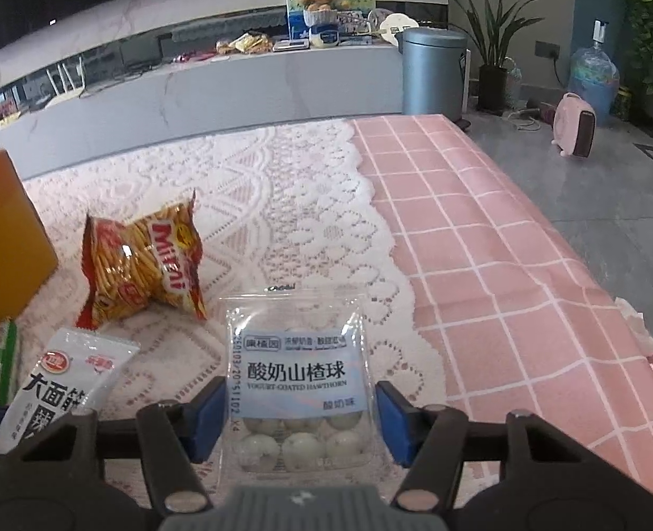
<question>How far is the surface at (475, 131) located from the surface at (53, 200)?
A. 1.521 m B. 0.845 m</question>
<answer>A. 1.521 m</answer>
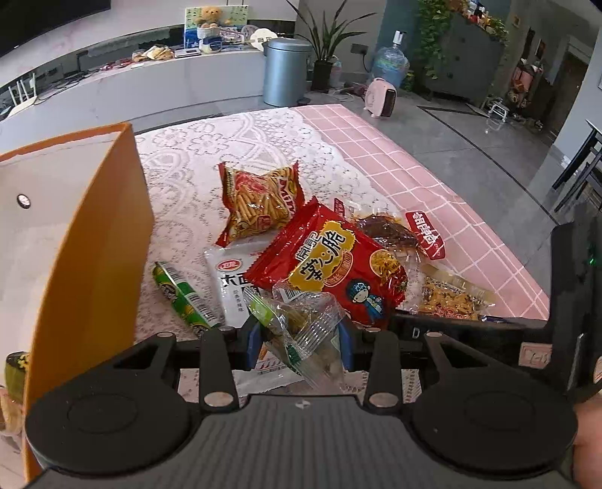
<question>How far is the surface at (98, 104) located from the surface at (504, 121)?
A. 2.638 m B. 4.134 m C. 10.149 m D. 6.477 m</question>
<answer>B. 4.134 m</answer>
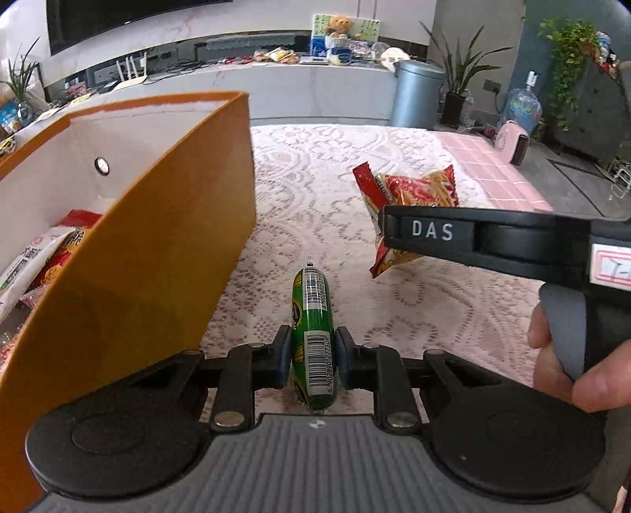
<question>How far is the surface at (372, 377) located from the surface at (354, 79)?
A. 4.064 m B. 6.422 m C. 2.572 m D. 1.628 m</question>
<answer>D. 1.628 m</answer>
